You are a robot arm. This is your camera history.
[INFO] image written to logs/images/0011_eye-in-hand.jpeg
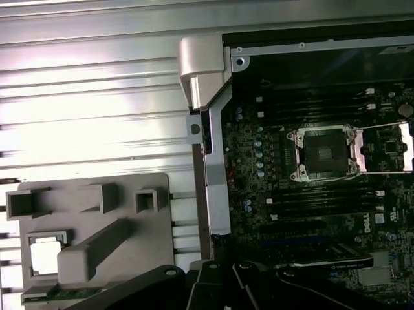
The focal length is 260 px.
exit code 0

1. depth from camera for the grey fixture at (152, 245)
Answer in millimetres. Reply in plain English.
From the lens, the grey fixture at (152, 245) is about 362 millimetres away.
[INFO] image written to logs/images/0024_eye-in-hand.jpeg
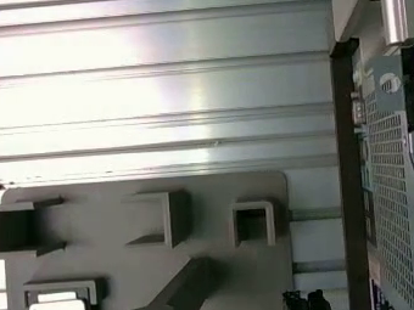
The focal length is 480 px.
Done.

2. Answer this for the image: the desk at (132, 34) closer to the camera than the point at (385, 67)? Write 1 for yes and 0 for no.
0
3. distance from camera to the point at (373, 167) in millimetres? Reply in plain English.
From where the picture was taken, the point at (373, 167) is about 289 millimetres away.
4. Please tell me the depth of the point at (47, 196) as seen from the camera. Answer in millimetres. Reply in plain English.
The distance between the lens and the point at (47, 196) is 386 millimetres.
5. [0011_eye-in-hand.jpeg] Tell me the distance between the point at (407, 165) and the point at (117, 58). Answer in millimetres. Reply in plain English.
The distance from the point at (407, 165) to the point at (117, 58) is 401 millimetres.
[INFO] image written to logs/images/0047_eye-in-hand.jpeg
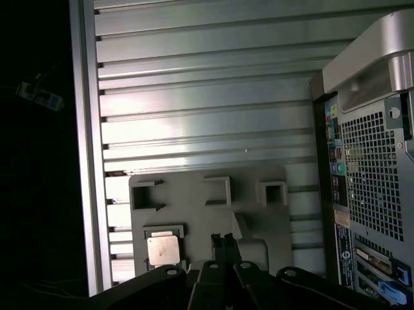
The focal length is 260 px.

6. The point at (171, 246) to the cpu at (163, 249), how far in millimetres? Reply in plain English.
Measured point to point, the point at (171, 246) and the cpu at (163, 249) are 11 millimetres apart.
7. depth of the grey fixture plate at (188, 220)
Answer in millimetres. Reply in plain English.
From where the picture was taken, the grey fixture plate at (188, 220) is about 352 millimetres away.
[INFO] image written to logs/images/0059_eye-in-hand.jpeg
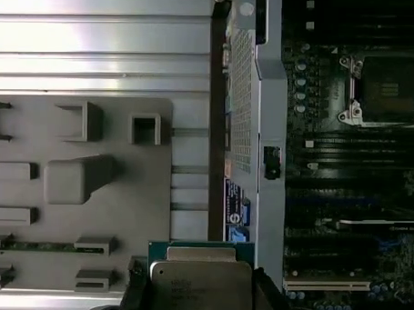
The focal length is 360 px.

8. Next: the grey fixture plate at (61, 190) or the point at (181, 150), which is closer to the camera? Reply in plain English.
Between the grey fixture plate at (61, 190) and the point at (181, 150), the lens is nearest to the grey fixture plate at (61, 190).
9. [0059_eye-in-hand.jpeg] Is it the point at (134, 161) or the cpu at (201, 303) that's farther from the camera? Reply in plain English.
Seen from the camera, of the point at (134, 161) and the cpu at (201, 303) the further one is the point at (134, 161).
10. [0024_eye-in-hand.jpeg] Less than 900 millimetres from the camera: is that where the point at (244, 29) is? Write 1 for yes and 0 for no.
1
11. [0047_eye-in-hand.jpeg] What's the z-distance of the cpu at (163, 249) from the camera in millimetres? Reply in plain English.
The cpu at (163, 249) sits 340 millimetres from the camera.
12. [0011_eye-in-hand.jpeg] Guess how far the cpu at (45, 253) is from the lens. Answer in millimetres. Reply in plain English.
The cpu at (45, 253) lies at roughly 348 millimetres from the camera.
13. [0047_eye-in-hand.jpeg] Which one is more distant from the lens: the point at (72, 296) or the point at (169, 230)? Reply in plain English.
In terms of distance to the camera, between the point at (72, 296) and the point at (169, 230) the larger belongs to the point at (72, 296).
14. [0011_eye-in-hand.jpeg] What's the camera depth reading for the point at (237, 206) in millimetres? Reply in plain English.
The image puts the point at (237, 206) at a depth of 346 millimetres.
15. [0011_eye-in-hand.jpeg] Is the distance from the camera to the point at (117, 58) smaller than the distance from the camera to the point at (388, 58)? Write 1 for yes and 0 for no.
0
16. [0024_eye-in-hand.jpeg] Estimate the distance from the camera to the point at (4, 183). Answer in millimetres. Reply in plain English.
The camera's distance to the point at (4, 183) comes out to 398 millimetres.
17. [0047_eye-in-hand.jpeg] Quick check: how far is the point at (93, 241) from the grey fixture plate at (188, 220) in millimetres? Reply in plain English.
A straight line from the point at (93, 241) to the grey fixture plate at (188, 220) would be 143 millimetres long.
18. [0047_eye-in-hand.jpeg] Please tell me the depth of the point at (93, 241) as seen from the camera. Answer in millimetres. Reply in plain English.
The distance from the camera to the point at (93, 241) is 366 millimetres.
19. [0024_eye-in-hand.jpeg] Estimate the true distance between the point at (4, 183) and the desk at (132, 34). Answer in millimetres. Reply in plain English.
In the real scene, the point at (4, 183) and the desk at (132, 34) are separated by 152 millimetres, point to point.
